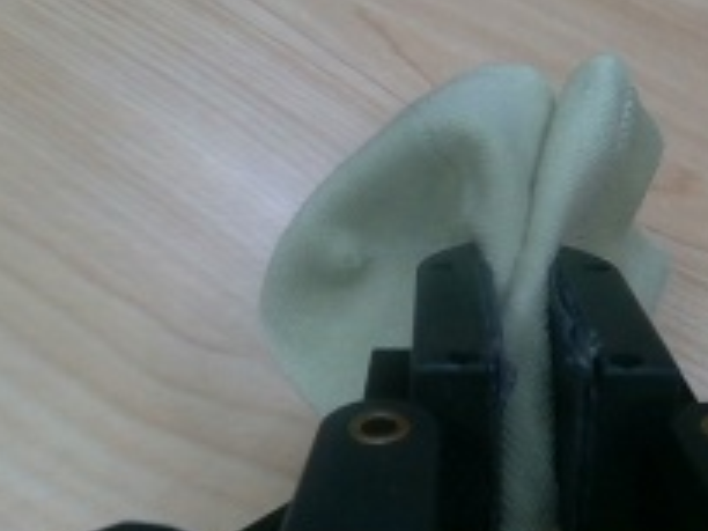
measured depth of the point at <633, 150> (inches) ... 4.7
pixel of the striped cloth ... Not visible
small pale green cloth (x, y) ... <484, 203>
